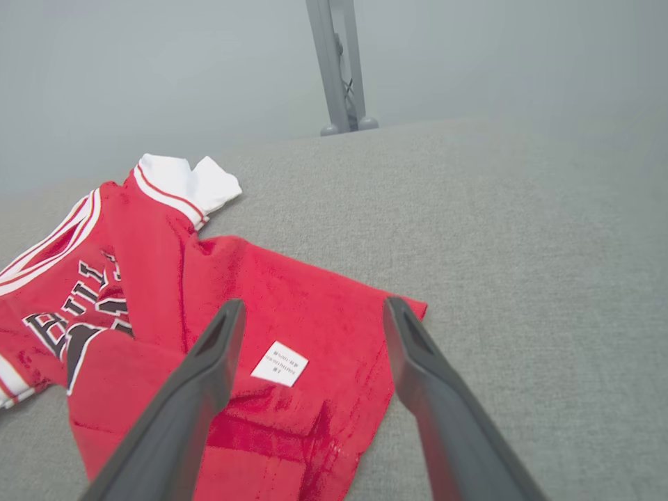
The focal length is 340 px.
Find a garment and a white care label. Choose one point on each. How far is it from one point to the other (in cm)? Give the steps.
Garment: pixel (49, 329), depth ≈ 25.1 cm
White care label: pixel (280, 366), depth ≈ 20.8 cm
Offset in the image plane ≈ 17.7 cm
Depth offset = 25.1 - 20.8 = 4.3 cm
Straight-line distance = sqrt(offset in the image plane^2 + depth offset^2) = sqrt(17.7^2 + 4.3^2) = 18.2 cm
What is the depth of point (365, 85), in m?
0.611
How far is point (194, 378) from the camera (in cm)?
7.5
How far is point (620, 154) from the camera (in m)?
0.276
